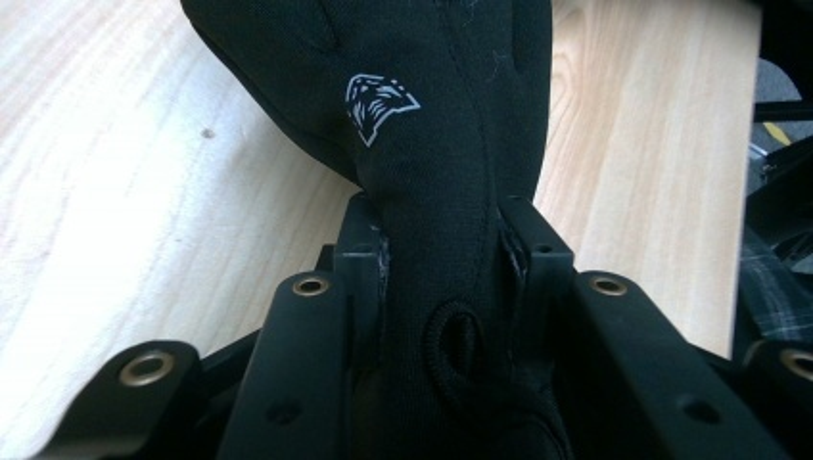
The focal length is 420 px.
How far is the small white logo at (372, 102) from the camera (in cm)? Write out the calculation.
Real size: about 1.4 cm
Edge pixels: (351, 119), (398, 83)
Size in pixels = sqrt((398 - 351)^2 + (119 - 83)^2) = 59 px
Distance from the camera = focal length * real size / size in pixels = 420 * 1.4 / 59 = 10.0 cm
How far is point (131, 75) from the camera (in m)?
0.152
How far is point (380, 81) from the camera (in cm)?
9.5
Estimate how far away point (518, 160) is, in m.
0.113
